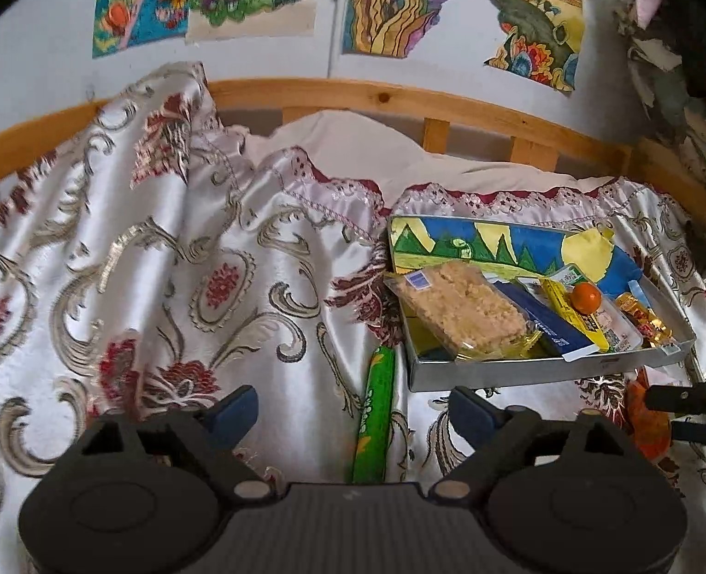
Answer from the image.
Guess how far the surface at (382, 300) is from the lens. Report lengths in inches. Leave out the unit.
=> 12.4
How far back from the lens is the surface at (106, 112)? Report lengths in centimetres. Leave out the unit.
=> 27.8
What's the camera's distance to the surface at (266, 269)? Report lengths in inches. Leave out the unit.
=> 10.8
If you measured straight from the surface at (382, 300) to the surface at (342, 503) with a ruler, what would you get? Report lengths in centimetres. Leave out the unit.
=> 26.4
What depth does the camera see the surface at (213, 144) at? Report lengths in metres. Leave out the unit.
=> 0.414
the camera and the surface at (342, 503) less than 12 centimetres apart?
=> Yes.
